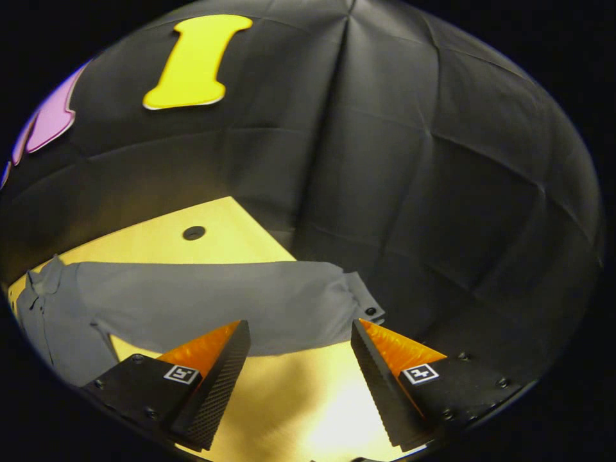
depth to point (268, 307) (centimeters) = 24
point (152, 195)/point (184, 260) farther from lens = point (152, 195)
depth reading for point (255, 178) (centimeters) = 53
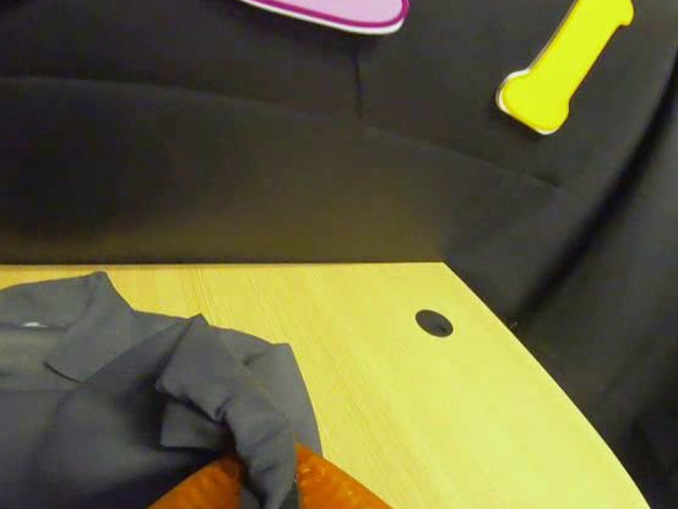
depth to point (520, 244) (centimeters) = 66
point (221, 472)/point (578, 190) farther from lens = point (578, 190)
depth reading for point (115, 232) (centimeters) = 33
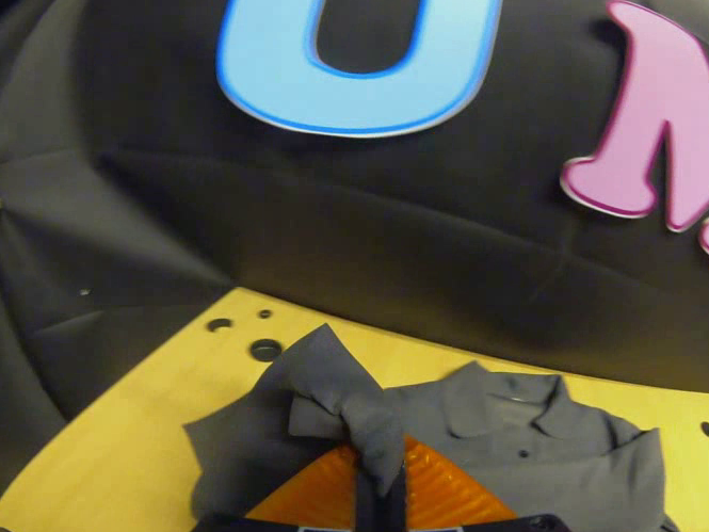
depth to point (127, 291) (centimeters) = 52
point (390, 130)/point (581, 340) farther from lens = point (581, 340)
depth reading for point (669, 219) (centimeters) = 27
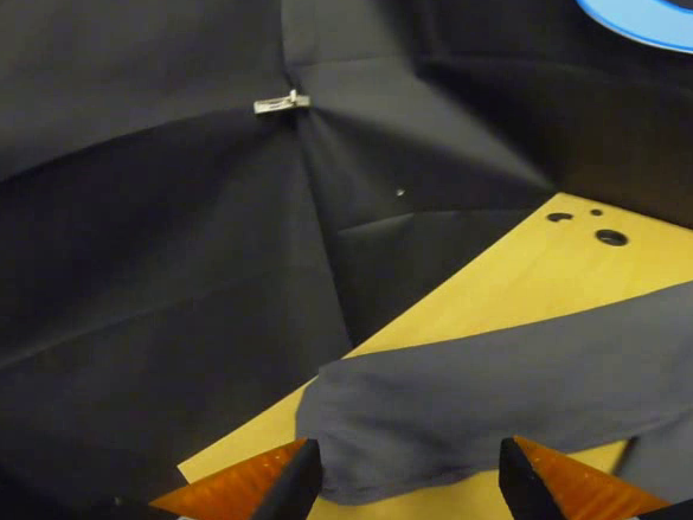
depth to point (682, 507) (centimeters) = 5
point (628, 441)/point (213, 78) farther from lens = point (213, 78)
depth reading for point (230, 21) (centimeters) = 48
